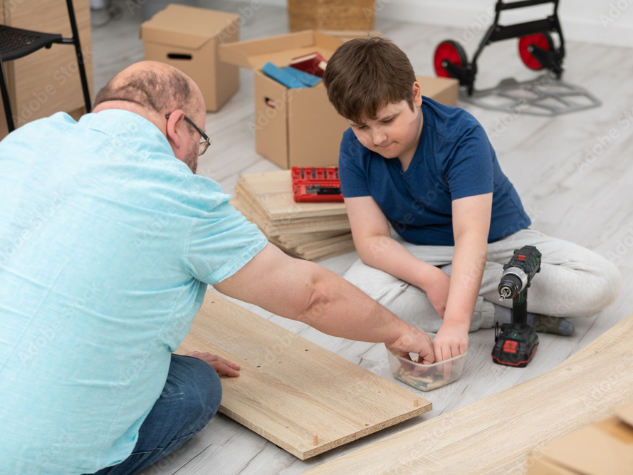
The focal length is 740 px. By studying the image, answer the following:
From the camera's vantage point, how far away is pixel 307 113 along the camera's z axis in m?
2.65

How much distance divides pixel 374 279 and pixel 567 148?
153cm

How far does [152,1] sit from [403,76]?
340 centimetres

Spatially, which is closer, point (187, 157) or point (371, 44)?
point (187, 157)

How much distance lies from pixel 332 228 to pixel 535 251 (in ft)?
2.30

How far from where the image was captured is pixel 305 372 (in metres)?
1.62

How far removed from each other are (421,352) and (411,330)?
0.06 m

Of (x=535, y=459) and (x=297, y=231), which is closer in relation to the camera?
(x=535, y=459)

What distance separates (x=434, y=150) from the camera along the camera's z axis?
169 cm

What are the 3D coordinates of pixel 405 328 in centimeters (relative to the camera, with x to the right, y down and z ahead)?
(18, 18, 148)

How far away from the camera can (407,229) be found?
191cm

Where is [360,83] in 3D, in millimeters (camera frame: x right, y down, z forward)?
(90, -314, 1511)

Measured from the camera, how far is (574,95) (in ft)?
11.5

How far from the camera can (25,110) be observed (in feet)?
9.26

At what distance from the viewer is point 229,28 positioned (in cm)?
335

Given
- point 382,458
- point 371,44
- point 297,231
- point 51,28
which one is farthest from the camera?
point 51,28

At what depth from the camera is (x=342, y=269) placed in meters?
2.17

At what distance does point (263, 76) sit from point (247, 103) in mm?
715

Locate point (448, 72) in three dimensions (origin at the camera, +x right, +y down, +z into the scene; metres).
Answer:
(0.63, -0.79, 3.54)

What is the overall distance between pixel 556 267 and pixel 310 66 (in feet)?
4.71

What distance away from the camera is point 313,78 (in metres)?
2.65

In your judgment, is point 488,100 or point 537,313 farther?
point 488,100

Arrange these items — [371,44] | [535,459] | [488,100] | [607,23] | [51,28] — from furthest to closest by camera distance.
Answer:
[607,23] → [488,100] → [51,28] → [371,44] → [535,459]
